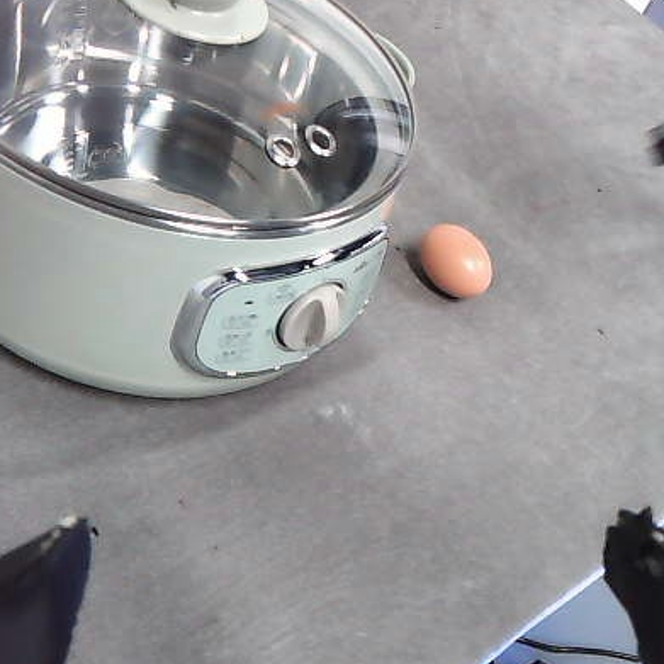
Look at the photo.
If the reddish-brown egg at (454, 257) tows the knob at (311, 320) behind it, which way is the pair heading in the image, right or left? right
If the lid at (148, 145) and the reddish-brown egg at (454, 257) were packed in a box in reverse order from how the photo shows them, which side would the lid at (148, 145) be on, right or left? right
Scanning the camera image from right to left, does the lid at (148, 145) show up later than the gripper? yes
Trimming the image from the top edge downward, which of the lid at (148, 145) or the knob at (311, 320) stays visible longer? the knob
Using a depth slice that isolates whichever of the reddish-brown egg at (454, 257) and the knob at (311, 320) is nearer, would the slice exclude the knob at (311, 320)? no
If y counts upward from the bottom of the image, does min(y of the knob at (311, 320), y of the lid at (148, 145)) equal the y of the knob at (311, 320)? yes
